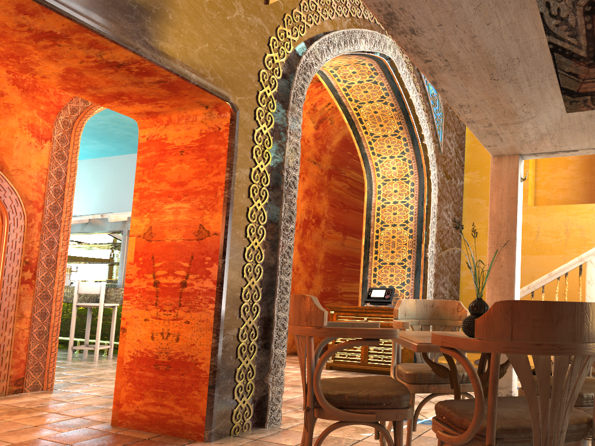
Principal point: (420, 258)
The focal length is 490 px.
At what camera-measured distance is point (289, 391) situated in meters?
6.11

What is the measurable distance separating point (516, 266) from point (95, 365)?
7.01 m

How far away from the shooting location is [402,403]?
8.53 feet

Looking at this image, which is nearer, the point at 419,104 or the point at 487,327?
the point at 487,327

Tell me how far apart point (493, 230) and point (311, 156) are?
7.18 m

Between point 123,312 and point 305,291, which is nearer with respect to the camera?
point 123,312

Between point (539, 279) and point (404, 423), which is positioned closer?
point (404, 423)

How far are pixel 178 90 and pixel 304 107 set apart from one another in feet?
20.4

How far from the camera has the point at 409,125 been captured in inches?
303

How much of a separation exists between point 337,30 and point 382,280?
13.2 feet

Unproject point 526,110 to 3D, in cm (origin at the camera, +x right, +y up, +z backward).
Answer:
(74, 102, -342)

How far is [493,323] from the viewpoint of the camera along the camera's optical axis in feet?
6.51

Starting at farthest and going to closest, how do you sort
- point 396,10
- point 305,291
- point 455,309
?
point 305,291 > point 455,309 > point 396,10

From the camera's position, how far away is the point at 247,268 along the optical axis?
4.25 meters

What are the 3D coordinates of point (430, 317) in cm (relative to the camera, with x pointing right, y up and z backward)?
(12, -49, -410)

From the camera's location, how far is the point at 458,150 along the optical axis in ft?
32.0

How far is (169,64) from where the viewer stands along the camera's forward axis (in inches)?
137

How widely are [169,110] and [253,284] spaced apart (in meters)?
1.66

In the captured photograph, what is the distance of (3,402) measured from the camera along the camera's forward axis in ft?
16.6

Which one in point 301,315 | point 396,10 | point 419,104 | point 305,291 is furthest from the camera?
point 305,291

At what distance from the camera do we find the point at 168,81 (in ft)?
12.0

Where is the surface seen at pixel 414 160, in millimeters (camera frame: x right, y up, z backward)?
(-74, 1600, -8085)

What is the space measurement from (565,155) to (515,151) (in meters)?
0.46
